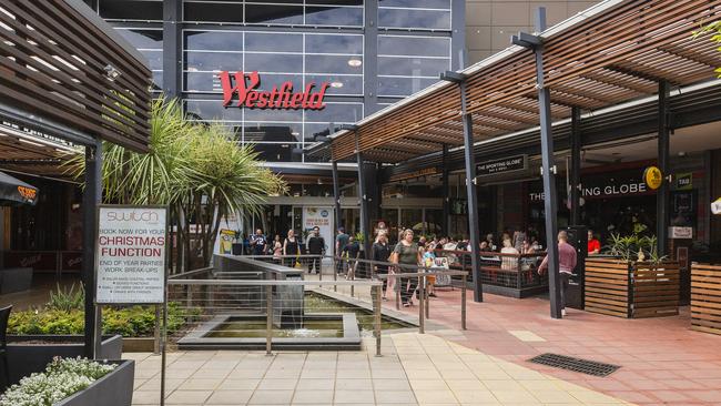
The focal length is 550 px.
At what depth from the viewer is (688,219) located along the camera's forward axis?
16016 millimetres

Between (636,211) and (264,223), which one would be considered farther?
(264,223)

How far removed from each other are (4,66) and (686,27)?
7560 millimetres

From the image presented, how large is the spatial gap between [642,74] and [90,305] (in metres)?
9.20

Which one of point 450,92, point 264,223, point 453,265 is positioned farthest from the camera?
point 264,223

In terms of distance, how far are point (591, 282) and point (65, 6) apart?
362 inches

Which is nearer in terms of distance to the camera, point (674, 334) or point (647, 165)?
point (674, 334)

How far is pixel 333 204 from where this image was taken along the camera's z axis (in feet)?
74.7

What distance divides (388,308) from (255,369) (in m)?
4.32

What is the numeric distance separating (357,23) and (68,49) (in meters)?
20.9

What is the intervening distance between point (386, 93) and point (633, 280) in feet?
52.0

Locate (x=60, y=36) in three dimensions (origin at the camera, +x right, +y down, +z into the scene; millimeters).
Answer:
(-2219, -1234, 4082)

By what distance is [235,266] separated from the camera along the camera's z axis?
11.8 m

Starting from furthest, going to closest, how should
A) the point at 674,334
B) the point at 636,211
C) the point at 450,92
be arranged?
the point at 636,211
the point at 450,92
the point at 674,334

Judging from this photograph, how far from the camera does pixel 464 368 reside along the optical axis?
613cm

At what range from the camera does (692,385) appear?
218 inches

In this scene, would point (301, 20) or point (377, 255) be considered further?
point (301, 20)

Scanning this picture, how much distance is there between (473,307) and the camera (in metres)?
10.6

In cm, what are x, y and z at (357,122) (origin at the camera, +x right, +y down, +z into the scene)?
(-8, -239, 1641)

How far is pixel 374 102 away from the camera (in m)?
23.5

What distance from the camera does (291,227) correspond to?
23.0 metres

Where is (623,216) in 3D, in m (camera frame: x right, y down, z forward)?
(8.79, 0.46, 18.42)

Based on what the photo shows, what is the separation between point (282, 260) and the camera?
15.0 metres
